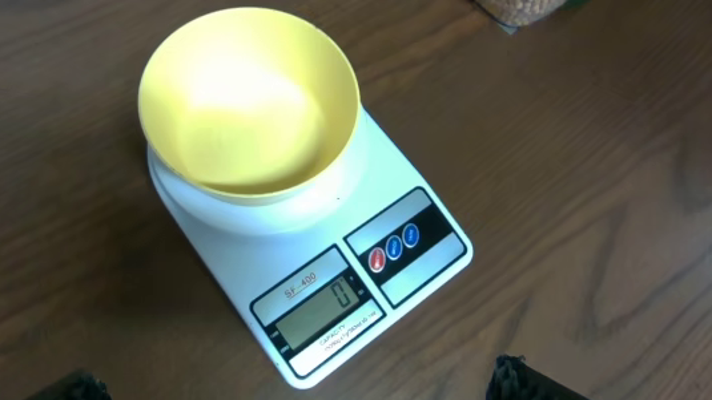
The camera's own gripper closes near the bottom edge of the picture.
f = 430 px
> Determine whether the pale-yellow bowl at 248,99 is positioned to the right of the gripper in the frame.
No.
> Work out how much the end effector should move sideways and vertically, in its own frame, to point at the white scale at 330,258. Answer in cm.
2.1 right, 5.8 down
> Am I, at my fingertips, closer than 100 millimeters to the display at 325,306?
No.
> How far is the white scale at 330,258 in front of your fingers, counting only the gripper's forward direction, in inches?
6.7
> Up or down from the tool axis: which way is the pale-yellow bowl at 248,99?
up
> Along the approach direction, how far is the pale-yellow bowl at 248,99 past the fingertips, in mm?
220
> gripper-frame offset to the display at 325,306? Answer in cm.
1.8 right, 8.2 down, 15.1 forward
